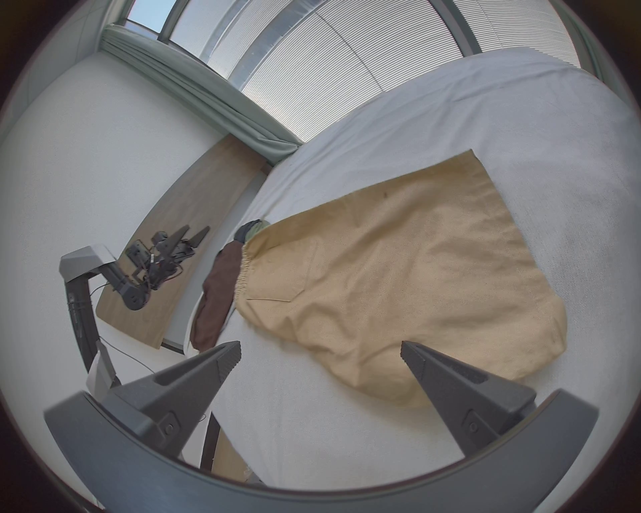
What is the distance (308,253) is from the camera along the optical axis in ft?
0.94

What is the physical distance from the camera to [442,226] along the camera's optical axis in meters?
0.17

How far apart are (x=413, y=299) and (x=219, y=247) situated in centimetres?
108.3

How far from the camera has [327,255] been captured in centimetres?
26.1

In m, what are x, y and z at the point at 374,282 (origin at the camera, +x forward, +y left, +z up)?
(0.199, -0.065, -0.030)

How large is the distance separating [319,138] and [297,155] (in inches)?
7.45

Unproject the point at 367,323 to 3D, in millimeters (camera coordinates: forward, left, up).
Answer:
(173, -51, -70)

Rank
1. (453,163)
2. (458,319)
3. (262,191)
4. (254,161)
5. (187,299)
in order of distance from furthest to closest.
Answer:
(254,161) > (262,191) > (187,299) > (453,163) > (458,319)

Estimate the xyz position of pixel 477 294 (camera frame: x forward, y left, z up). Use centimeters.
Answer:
(11.7, -13.8, -3.3)

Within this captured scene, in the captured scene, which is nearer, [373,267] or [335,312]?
[335,312]

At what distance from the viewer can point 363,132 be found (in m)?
0.49

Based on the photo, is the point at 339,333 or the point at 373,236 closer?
the point at 339,333

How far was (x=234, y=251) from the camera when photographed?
563 mm

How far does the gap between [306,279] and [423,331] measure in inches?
6.65

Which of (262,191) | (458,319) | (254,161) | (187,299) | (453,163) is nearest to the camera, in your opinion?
(458,319)

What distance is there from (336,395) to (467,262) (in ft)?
0.63

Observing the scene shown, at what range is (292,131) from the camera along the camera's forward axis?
3.652 feet

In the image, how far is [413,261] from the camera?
179 mm

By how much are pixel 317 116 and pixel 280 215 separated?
96.1 centimetres

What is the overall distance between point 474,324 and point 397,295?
0.267 ft

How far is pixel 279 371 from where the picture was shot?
223mm

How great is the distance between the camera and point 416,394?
0.337 ft

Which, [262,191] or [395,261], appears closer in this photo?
[395,261]
